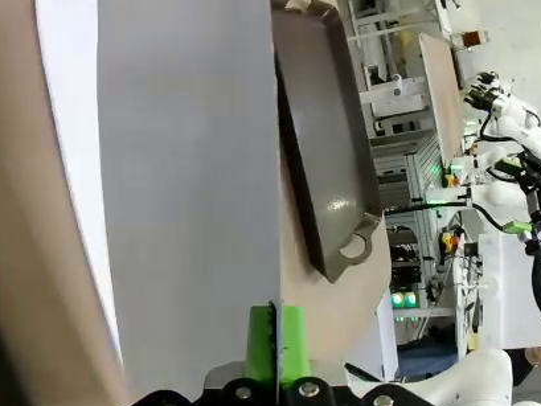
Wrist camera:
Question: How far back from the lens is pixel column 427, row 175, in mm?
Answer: 2460 mm.

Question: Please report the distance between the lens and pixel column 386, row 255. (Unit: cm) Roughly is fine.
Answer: Roughly 98 cm.

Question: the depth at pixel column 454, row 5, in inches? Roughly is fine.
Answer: Around 145 in.

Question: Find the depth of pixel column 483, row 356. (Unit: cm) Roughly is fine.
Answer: About 84 cm.

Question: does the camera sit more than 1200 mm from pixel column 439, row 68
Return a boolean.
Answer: true

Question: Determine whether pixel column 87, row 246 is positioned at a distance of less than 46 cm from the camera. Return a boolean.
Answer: true

